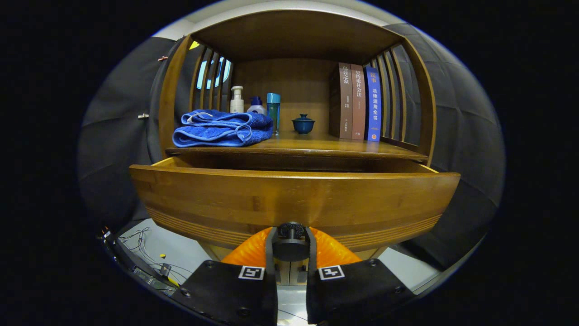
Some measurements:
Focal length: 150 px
camera to the dark round knob at (x=291, y=230) distance pls
Answer in a sentence.
Answer:
It's 13.0 cm away.
The spot at pixel (x=282, y=67) and the spot at pixel (x=335, y=84): which is further from the camera? Answer in a sentence.
Answer:
The farther one is the spot at pixel (x=282, y=67).
Is the spot at pixel (x=192, y=110) located more distant from the camera compared to the spot at pixel (x=283, y=151)?
Answer:
Yep.
the depth at the spot at pixel (x=291, y=178)? Answer in a sentence.
Answer:
The depth is 12.6 cm.
what's the real distance the spot at pixel (x=291, y=178) to the dark round knob at (x=291, y=230)
Tell me briefly.
Answer:
Best guess: 5.8 cm.
